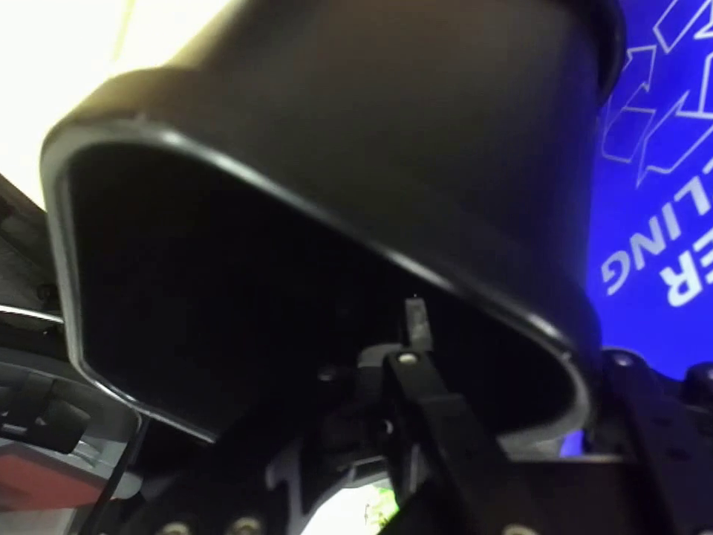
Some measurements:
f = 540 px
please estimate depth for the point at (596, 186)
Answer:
24.4 cm
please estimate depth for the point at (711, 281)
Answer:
15.8 cm
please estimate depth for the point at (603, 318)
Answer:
20.7 cm
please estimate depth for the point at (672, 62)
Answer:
21.5 cm
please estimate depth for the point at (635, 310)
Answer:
18.9 cm
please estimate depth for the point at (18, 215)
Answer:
180.1 cm
